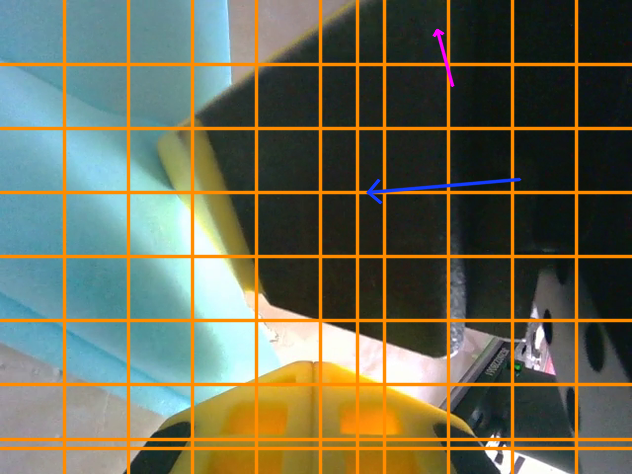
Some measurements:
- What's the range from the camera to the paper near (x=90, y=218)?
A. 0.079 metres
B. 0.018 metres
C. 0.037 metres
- A
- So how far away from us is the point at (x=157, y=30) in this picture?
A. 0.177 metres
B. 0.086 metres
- B
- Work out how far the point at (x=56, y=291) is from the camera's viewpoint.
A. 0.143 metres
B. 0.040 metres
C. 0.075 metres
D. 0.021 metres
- C
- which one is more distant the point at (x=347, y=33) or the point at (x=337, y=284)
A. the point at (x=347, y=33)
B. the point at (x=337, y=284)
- B
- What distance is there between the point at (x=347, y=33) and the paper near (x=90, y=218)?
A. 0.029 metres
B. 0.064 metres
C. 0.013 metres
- B
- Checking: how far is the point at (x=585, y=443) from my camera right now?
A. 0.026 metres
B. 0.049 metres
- B
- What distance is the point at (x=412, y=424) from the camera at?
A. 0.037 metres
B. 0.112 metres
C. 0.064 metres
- C
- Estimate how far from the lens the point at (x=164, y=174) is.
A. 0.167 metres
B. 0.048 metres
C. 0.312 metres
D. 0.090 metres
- D
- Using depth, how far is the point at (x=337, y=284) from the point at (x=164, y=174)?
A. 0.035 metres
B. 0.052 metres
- B
